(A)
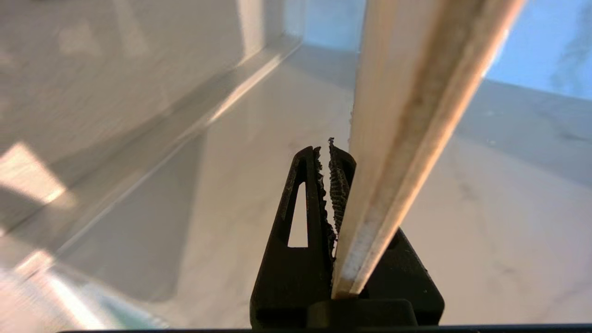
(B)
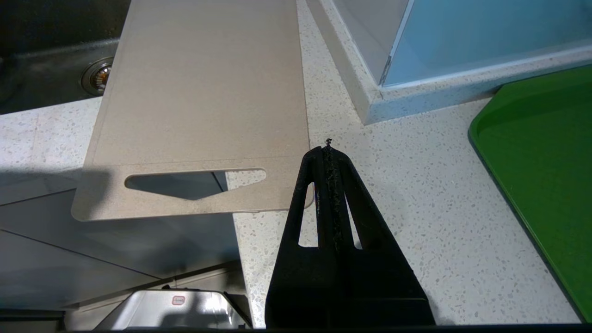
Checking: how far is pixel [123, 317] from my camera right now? Roughly 80.8cm.
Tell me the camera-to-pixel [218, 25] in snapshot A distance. I'd estimate 45.5cm.
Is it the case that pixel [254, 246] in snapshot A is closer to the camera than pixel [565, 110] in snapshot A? Yes.
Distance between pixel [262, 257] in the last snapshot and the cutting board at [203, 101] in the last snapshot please Around 20.7cm.
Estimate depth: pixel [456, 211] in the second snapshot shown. Around 31.5cm.
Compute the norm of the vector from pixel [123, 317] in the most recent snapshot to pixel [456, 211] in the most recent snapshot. Estimated: 88.2cm.
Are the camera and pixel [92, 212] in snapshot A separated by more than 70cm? No.
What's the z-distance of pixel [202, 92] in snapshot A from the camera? Pixel [202, 92] in snapshot A sits about 46.5cm away.
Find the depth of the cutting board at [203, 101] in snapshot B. It's roughly 37.6cm from the lens.
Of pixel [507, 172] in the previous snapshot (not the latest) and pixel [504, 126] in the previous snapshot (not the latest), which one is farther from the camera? Pixel [504, 126] in the previous snapshot (not the latest) sits farther back.
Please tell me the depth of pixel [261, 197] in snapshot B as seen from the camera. Pixel [261, 197] in snapshot B sits about 31.9cm away.
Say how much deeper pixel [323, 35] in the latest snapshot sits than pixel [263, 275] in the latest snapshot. Just about 13.8cm.
